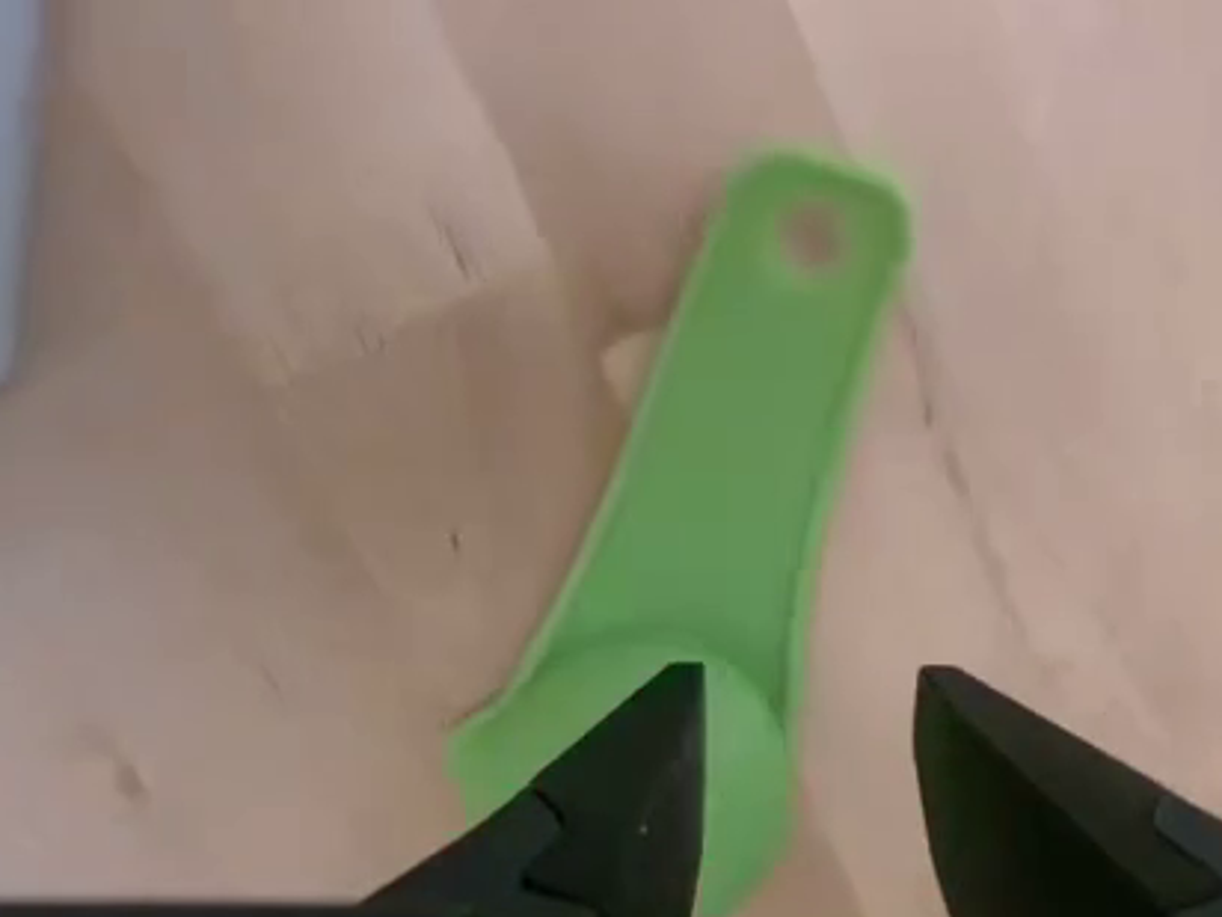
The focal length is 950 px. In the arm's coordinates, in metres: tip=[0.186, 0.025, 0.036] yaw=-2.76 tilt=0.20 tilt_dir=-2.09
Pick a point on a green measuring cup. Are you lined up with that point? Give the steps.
Green measuring cup: pixel (728, 446)
Spot straight below the gripper: (741, 568)
Offset right in the picture ≈ -0.003 m
Offset up in the picture ≈ 0.020 m
Picture right, in the arm's axes = (cos(yaw), sin(yaw)) = (cos(-2.76), sin(-2.76)) = (-0.928, -0.372)
Picture up, in the arm's axes = (-sin(yaw), cos(yaw)) = (0.372, -0.928)
Move = offset right * picture right + offset up * picture up = -0.003 * (-0.928, -0.372) + 0.020 * (0.372, -0.928) = (0.010, -0.017) m
New position = tip + move = (0.186, 0.025) + (0.010, -0.017) = (0.196, 0.008) m
Distance to move = sqrt(0.010^2 + (-0.017)^2) = 0.01972 m
Lined up (within 0.02 m)? 0.01972 < 0.02, so yes
